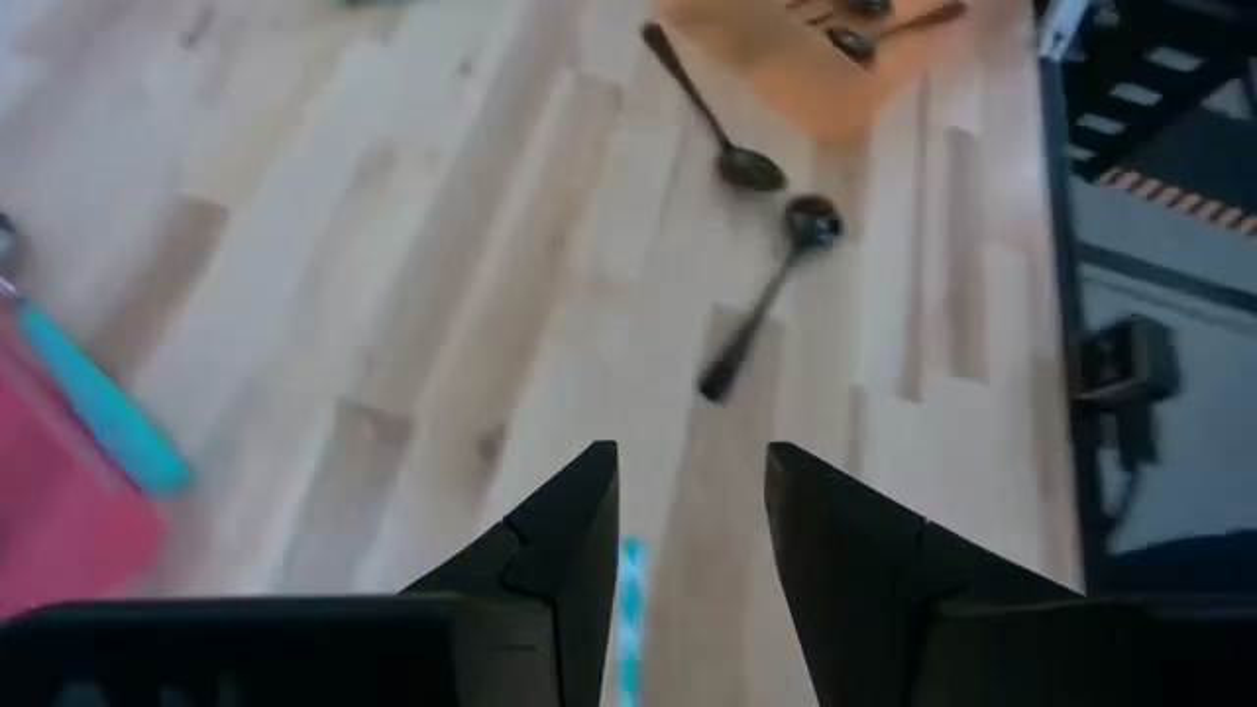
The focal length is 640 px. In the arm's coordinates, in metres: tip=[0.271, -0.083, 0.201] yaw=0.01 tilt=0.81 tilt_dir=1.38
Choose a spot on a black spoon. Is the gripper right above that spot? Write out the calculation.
Black spoon: at (814, 222)
Where the gripper would land: (567, 588)
Gap right in the image ≈ 0.146 m
Gap up in the image ≈ 0.220 m
Image right, in the arm's axes = (cos(yaw), sin(yaw)) = (cos(0.01), sin(0.01)) = (1.000, 0.010)
Image up, in the arm's axes = (-sin(yaw), cos(yaw)) = (-0.010, 1.000)
Move = gap right · image right + gap up · image up = 0.146 · (1.000, 0.010) + 0.220 · (-0.010, 1.000) = (0.144, 0.221) m
Target = tip + move = (0.271, -0.083) + (0.144, 0.221) = (0.415, 0.138) m
Length of the move = √(0.144² + 0.221²) = 0.264 m
Lined up (within 0.02 m)? 0.264 ≥ 0.02, so no
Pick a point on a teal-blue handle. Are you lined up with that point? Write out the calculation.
Teal-blue handle: at (132, 440)
Where the gripper would land: (567, 588)
Gap right in the image ≈ -0.193 m
Gap up in the image ≈ 0.056 m
Image right, in the arm's axes = (cos(yaw), sin(yaw)) = (cos(0.01), sin(0.01)) = (1.000, 0.010)
Image up, in the arm's axes = (-sin(yaw), cos(yaw)) = (-0.010, 1.000)
Move = gap right · image right + gap up · image up = -0.193 · (1.000, 0.010) + 0.056 · (-0.010, 1.000) = (-0.194, 0.054) m
Target = tip + move = (0.271, -0.083) + (-0.194, 0.054) = (0.077, -0.029) m
Length of the move = √((-0.194)² + 0.054²) = 0.201 m
Lined up (within 0.02 m)? 0.201 ≥ 0.02, so no
